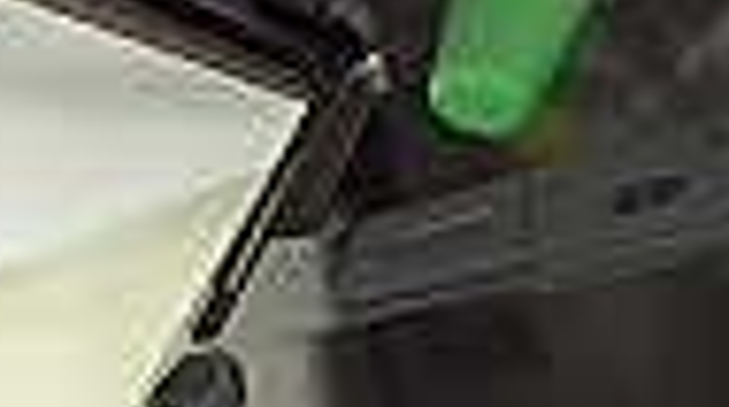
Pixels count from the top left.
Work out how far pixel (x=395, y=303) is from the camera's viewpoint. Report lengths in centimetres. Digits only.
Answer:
34.6
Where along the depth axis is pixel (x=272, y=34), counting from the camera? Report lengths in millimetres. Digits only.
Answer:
711
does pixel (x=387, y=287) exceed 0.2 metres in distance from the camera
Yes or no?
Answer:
yes
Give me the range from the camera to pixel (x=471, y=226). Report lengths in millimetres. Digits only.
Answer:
358
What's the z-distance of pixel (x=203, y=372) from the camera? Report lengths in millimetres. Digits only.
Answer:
350
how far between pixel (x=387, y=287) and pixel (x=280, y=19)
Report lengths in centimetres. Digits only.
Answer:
44.4
